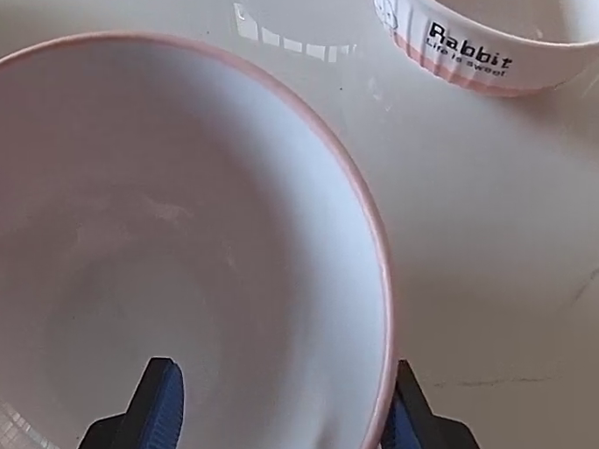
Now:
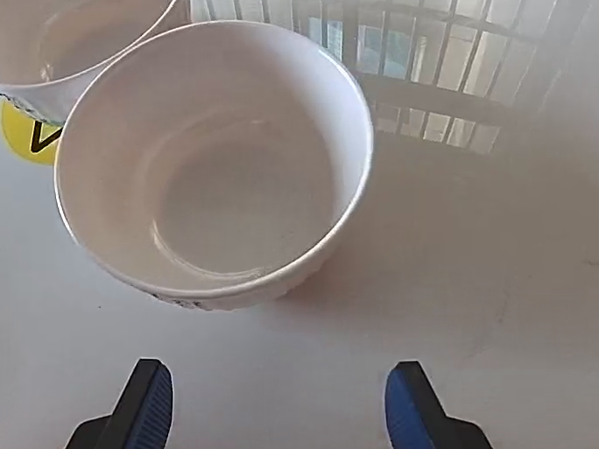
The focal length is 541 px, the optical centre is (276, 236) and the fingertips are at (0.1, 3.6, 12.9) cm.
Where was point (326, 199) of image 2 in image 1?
[557, 32]
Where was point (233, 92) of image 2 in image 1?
out of view
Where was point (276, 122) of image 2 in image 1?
out of view
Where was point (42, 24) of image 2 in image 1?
out of view
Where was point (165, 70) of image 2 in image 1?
out of view
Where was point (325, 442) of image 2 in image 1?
[563, 241]
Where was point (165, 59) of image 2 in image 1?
out of view
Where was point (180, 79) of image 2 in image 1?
out of view
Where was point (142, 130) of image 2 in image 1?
out of view
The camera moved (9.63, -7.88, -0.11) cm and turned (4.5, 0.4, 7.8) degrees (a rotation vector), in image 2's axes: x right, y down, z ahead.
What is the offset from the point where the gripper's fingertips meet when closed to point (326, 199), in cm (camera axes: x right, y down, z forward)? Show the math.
Same point in image 1: (557, 32)
Lens distortion: too large to triangulate
Estimated depth: about 23.8 cm
Right of the camera = (x - centre x) * depth / focal length = (326 - 276) * 23.8 / 541 = 2.2 cm
Down from the camera = (y - centre y) * depth / focal length = (199 - 236) * 23.8 / 541 = -1.6 cm
From the fingertips = (right, down, depth) - fingertips = (2.2, -1.6, 23.8) - (0.1, 3.6, 12.9) = (2.1, -5.2, 10.9) cm
Between the fingers? no
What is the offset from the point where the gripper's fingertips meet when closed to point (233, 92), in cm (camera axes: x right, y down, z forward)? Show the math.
Same point in image 1: out of view, so can't triangulate
Estimated depth: about 22.8 cm
Right of the camera: about -1.9 cm
Down from the camera: about -6.3 cm
From the fingertips = (right, down, depth) - fingertips = (-1.9, -6.3, 22.8) - (0.1, 3.6, 12.9) = (-2.0, -9.9, 9.9) cm
Between the fingers? no
